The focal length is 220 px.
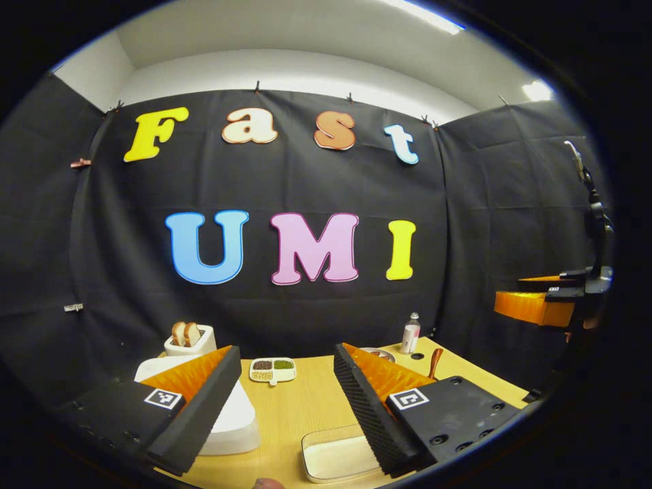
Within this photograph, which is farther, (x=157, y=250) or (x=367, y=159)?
(x=367, y=159)

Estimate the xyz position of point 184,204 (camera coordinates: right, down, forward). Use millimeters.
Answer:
(-509, -175, 659)

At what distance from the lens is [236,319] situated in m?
0.714

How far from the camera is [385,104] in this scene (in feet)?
3.283

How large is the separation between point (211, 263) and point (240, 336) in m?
0.338

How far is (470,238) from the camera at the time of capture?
0.871 m

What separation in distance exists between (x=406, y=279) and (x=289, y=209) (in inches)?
23.35

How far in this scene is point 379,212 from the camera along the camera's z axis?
88.3 centimetres

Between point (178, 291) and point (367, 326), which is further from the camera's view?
point (367, 326)

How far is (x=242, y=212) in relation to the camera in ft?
2.417

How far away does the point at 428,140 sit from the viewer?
97.3 centimetres

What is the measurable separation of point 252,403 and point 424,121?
161.0 centimetres

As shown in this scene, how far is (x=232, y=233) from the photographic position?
72.3cm

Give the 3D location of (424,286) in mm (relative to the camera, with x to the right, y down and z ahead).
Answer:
(463, 215, 922)

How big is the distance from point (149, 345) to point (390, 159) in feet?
4.595

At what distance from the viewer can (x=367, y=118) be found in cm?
91.3

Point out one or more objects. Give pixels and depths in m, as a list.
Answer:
- small bottle [411, 334]: 0.703 m

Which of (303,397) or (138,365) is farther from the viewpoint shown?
(138,365)
